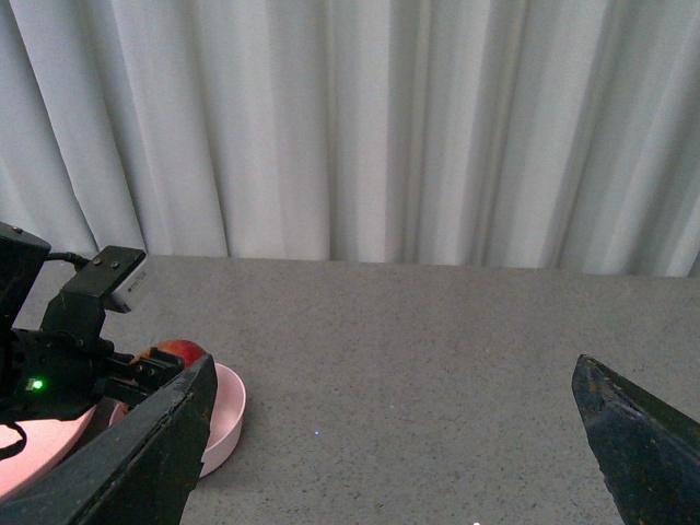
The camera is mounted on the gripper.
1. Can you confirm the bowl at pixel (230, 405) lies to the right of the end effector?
No.
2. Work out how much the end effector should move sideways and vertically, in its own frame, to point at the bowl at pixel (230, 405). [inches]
5.1 inches left and 10.4 inches down.
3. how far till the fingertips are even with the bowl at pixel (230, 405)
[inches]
Approx. 9.0 inches.
